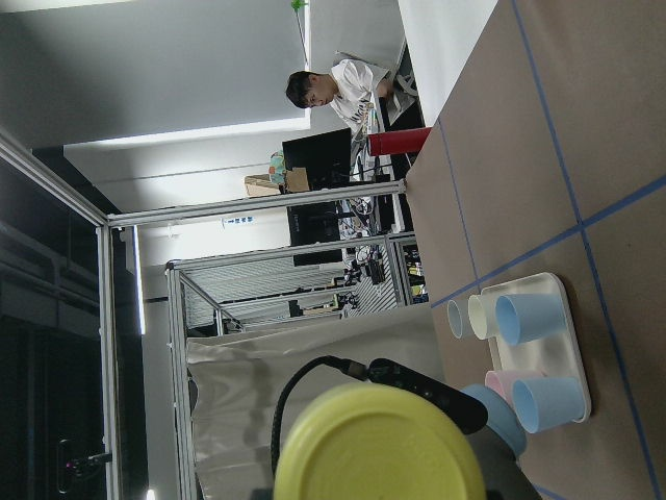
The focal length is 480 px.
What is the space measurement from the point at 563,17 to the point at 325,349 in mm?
1522

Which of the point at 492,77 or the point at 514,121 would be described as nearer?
the point at 514,121

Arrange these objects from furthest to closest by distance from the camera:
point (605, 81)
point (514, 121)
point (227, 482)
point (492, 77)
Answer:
1. point (227, 482)
2. point (492, 77)
3. point (514, 121)
4. point (605, 81)

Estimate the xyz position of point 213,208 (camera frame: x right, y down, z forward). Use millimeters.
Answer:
(-366, -121, 1465)

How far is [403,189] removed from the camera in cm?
149.0

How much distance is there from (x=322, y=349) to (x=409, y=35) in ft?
3.914

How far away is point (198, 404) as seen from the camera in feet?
6.150

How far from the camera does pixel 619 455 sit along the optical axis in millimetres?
626

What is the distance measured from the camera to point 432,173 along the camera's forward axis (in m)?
1.238

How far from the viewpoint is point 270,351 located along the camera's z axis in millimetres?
1914

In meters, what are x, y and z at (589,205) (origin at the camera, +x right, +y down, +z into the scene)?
(0.329, -0.055, 0.620)

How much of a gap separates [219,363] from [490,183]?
1379 mm

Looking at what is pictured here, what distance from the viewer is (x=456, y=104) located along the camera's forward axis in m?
1.017

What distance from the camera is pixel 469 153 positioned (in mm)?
978

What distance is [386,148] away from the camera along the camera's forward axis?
137.0 cm

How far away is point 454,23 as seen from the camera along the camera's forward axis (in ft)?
3.979

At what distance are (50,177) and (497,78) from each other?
954mm

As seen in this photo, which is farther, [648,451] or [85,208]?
[85,208]

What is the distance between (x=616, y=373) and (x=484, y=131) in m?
0.480

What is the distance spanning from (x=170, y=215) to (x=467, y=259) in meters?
0.889

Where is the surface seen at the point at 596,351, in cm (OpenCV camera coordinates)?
(35.3, 13.9, 64.7)

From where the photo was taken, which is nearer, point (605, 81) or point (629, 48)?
point (629, 48)

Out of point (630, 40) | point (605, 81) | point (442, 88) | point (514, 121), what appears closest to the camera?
point (630, 40)
